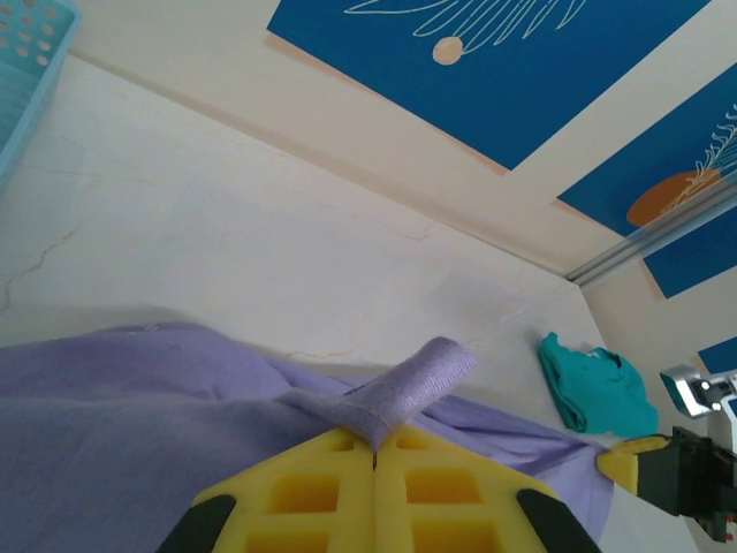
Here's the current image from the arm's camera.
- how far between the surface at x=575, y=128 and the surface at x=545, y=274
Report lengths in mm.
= 319
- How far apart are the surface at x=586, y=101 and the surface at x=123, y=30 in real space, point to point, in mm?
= 569
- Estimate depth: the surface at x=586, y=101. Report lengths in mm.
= 615
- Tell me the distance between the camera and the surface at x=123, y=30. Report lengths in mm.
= 453
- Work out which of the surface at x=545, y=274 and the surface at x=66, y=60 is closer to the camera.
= surface at x=66, y=60
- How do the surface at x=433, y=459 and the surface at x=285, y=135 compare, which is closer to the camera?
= surface at x=433, y=459
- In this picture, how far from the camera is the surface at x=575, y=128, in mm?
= 651
